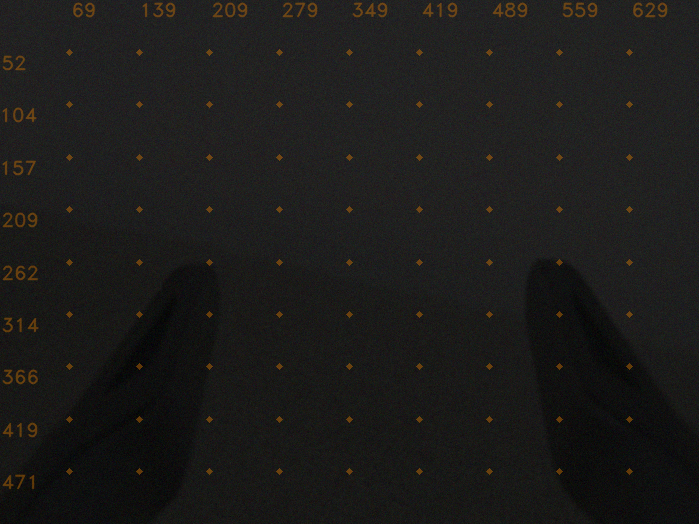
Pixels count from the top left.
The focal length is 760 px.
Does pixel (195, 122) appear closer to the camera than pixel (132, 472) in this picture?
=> no
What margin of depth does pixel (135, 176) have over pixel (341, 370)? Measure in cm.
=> about 28.8 cm
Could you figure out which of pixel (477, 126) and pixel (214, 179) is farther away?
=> pixel (214, 179)
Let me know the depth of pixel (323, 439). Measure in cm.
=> about 32.1 cm
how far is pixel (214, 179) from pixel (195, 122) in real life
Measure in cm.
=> about 5.0 cm
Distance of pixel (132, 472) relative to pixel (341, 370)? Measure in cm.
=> about 27.9 cm
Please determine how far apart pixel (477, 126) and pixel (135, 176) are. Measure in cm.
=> about 30.7 cm
